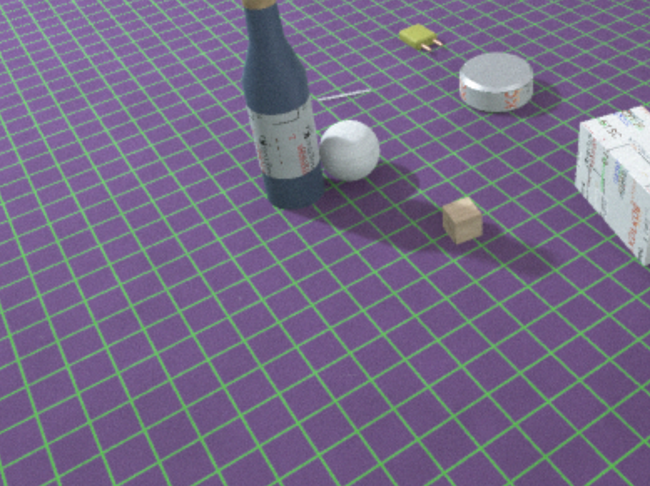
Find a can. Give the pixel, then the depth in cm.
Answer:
(497, 82), 85.0 cm

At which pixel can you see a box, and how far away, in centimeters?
(647,184), 63.2 centimeters

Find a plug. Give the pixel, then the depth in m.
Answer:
(418, 37), 0.985 m

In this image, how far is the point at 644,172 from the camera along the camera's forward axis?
0.64 meters

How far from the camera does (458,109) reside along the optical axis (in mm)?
882

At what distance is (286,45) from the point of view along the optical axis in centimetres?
69.0

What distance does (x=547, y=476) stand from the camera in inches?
21.67

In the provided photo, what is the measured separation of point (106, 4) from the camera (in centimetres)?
119.8

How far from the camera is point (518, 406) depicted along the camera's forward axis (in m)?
0.59

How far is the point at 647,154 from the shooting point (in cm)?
66.0

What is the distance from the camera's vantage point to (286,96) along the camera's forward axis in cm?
70.1
